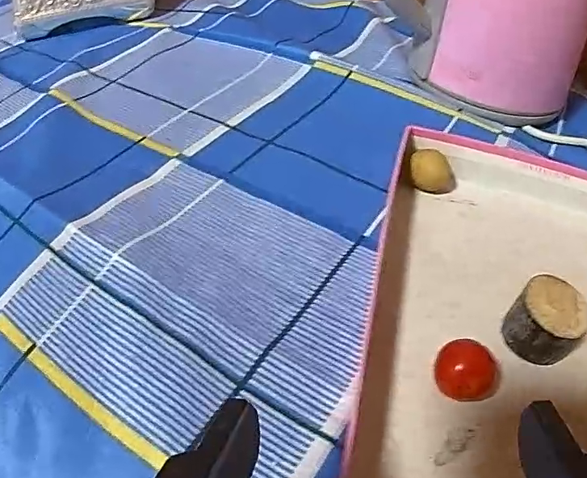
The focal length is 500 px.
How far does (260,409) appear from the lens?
0.19m

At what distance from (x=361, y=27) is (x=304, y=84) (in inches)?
5.73

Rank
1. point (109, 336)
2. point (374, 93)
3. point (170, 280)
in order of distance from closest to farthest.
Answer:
1. point (109, 336)
2. point (170, 280)
3. point (374, 93)

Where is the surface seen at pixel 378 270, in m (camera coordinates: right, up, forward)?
(0.035, -0.013, 0.206)

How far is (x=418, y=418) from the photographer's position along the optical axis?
0.619ft

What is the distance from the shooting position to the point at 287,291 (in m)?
0.24

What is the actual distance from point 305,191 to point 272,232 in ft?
0.14

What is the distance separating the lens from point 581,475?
72 millimetres

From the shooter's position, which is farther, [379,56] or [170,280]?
[379,56]

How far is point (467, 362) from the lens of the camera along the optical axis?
183mm

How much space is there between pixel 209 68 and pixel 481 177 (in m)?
0.25

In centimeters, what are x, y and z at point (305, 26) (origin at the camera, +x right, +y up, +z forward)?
(0.6, 22.2, 48.8)

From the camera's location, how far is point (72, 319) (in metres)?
0.22

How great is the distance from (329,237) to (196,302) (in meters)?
0.08

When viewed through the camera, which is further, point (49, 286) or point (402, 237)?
point (402, 237)

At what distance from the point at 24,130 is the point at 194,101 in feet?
0.45

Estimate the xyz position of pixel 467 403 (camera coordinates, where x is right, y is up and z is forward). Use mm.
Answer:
(72, -70, 194)

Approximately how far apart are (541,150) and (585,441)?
0.24m

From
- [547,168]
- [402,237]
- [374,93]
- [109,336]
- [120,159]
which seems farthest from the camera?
[374,93]

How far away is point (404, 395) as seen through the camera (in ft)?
0.65

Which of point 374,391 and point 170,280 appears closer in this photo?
point 374,391

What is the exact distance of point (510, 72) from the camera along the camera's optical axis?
0.34 m

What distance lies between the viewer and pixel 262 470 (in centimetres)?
17.3
